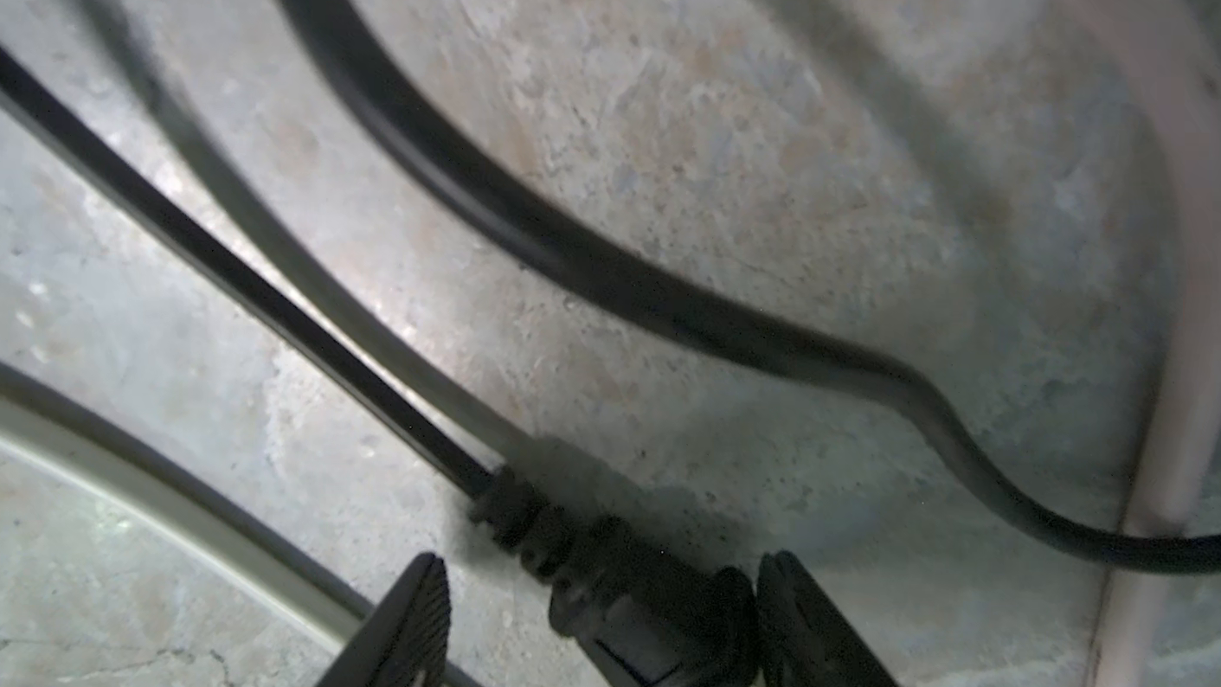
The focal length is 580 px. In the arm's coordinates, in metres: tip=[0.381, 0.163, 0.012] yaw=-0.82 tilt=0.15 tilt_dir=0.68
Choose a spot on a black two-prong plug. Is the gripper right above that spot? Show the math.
Black two-prong plug: at (652, 652)
Where the gripper would land: (592, 591)
Error right in the picture ≈ 0.009 m
Error up in the picture ≈ -0.005 m
Picture right, in the arm's axes = (cos(yaw), sin(yaw)) = (cos(-0.82), sin(-0.82)) = (0.682, -0.731)
Picture up, in the arm's axes = (-sin(yaw), cos(yaw)) = (0.731, 0.682)
Move = error right · picture right + error up · picture up = 0.009 · (0.682, -0.731) + (-0.005) · (0.731, 0.682) = (0.002, -0.010) m
New position = tip + move = (0.381, 0.163) + (0.002, -0.010) = (0.383, 0.153) m
Distance to move = √(0.002² + (-0.010)²) = 0.010 m
Lined up (within 0.02 m)? 0.010 < 0.02, so yes
